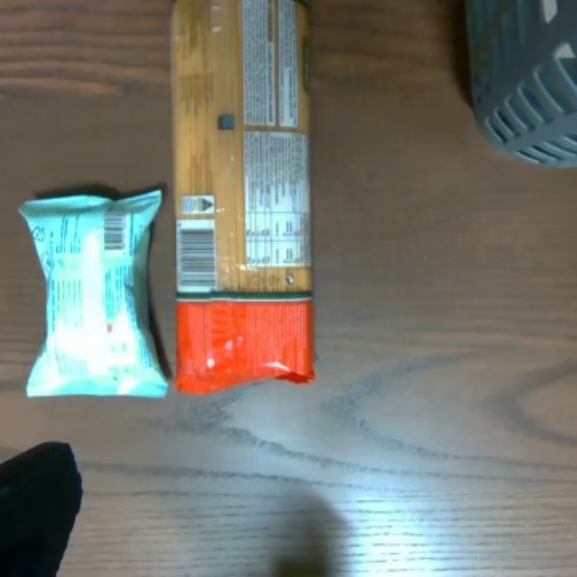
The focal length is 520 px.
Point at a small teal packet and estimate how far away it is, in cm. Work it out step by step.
Position in the image: (90, 229)
Edge pixels: (90, 196), (95, 395)
Size in the image = sqrt((95 - 90)^2 + (395 - 196)^2) = 199 px
Physical size ≈ 12.3 cm
Depth = focal length * physical size / size in the image = 520 * 12.3 / 199 = 32.1 cm
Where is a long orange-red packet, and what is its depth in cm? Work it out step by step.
Position in the image: (241, 39)
Edge pixels: (175, 197), (308, 195)
Size in the image = sqrt((308 - 175)^2 + (197 - 195)^2) = 133 px
Physical size ≈ 8.0 cm
Depth = focal length * physical size / size in the image = 520 * 8.0 / 133 = 31.3 cm
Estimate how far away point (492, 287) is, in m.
0.348
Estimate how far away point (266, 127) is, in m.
0.305
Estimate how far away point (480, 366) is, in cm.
35.1
